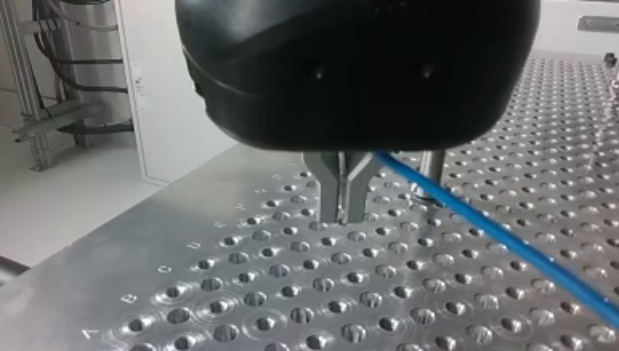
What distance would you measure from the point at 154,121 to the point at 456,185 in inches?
57.68

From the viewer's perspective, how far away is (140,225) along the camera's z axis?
9.13 inches

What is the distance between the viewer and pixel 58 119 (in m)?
1.82

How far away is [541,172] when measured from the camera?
0.30 metres

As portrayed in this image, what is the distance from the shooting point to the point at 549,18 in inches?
40.53

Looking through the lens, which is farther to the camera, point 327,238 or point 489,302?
point 327,238

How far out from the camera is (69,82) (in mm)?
1853

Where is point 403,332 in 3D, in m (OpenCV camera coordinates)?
(0.033, 0.056, 0.172)

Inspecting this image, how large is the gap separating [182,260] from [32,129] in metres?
1.78

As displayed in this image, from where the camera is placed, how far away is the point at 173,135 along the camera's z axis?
159.3 centimetres

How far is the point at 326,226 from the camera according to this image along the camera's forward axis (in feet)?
0.77

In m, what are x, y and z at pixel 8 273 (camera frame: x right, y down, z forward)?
(-0.148, 0.048, 0.238)

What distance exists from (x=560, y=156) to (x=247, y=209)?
0.21 metres

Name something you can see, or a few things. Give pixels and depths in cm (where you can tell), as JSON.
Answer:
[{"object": "thin blue cable", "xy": [510, 242]}, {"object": "perforated table", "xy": [265, 302], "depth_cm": 18.5}]

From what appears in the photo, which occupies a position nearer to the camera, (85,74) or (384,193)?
(384,193)

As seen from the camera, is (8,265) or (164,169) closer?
(8,265)

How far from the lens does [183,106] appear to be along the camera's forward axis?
152.8 centimetres

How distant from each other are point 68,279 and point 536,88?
0.44 metres
